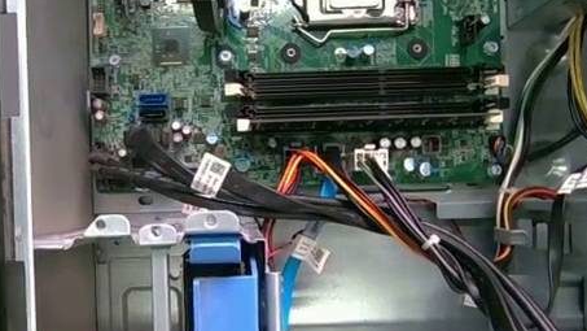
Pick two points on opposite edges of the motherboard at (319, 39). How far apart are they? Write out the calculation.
Real size ≈ 24.5 cm
Edges: (91, 39), (500, 39)
Size in pixels = 500 - 91 = 409 px
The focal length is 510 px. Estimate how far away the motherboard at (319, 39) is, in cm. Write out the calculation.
Distance = focal length * real size / size in pixels = 510 * 24.5 / 409 = 30.6 cm
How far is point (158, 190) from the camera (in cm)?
25.3
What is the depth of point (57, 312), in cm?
24.9
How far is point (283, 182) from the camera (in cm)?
26.7
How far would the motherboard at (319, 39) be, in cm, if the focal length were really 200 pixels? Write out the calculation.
Distance = focal length * real size / size in pixels = 200 * 24.5 / 409 = 12.0 cm
